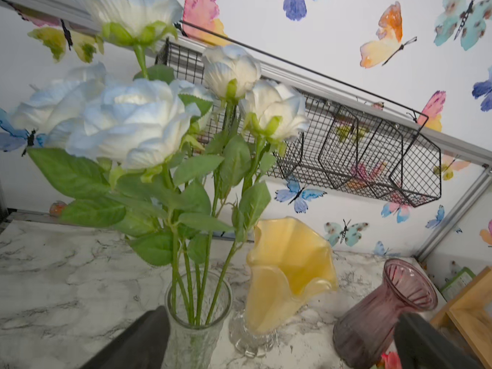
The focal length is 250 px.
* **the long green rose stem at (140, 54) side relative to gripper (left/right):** Left.
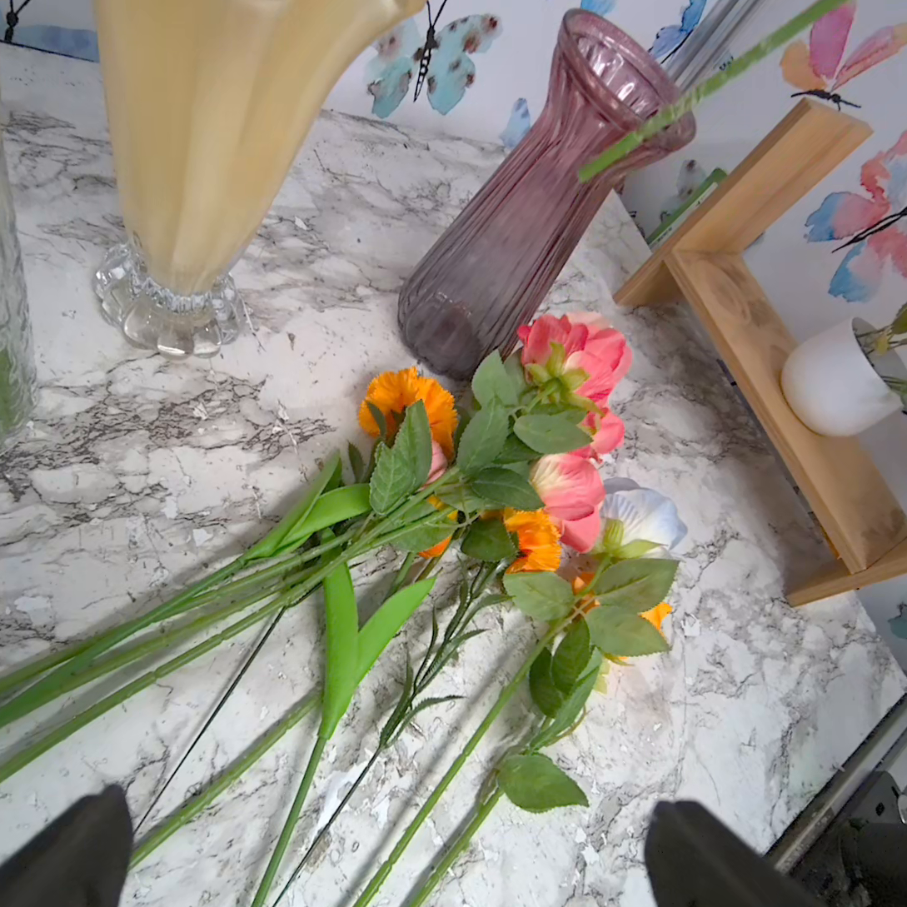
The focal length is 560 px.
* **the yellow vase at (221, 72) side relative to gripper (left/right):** Left.
